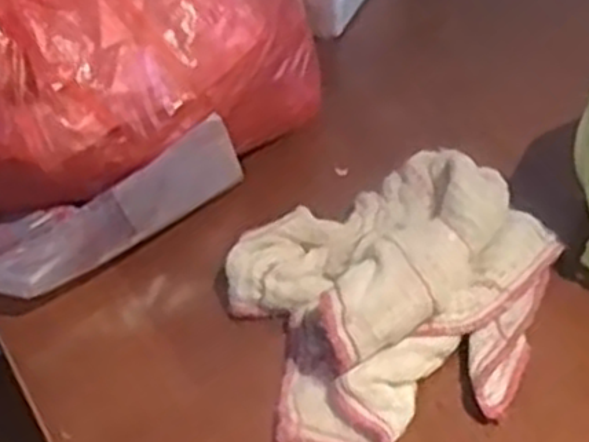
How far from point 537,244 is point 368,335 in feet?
0.357

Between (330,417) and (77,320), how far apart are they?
0.157 meters

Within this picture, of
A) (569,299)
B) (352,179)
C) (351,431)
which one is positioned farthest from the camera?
(352,179)

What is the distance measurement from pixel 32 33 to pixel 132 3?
5.2 centimetres

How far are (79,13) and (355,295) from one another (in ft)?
0.629

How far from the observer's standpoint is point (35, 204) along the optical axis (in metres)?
0.512

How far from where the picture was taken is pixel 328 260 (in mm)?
470

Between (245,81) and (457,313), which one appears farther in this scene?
(245,81)

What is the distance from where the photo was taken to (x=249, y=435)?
422mm

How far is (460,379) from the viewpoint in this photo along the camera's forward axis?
16.91 inches

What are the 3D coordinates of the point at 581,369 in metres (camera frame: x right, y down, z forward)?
(0.132, 0.068, 0.432)

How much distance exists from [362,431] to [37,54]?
228 millimetres

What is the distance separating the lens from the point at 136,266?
51.8cm

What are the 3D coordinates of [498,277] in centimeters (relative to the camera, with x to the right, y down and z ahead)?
(9.8, 2.7, 45.2)

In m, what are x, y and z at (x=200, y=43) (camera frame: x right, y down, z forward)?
(-0.047, -0.089, 0.475)

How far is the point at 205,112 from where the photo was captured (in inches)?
19.28

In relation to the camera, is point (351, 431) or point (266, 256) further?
point (266, 256)

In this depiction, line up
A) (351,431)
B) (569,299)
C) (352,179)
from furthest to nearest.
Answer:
(352,179) > (569,299) > (351,431)

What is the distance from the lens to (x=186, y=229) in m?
0.537

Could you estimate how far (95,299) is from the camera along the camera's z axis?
50.8 cm

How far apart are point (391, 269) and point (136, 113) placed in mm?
149

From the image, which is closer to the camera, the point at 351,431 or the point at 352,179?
the point at 351,431

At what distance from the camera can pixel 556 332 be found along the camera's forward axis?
448 millimetres
